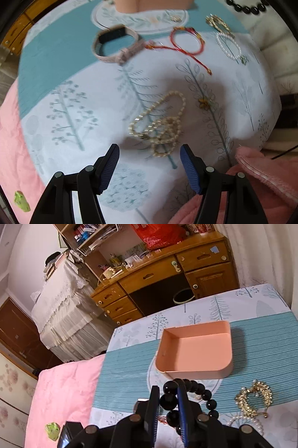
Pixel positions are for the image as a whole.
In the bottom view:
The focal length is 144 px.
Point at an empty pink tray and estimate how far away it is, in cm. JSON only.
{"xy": [198, 350], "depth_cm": 35.8}
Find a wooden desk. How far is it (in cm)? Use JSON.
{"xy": [167, 269], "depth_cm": 87.4}
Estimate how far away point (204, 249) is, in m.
0.71
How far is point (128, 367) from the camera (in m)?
0.45
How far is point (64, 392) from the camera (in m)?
0.82
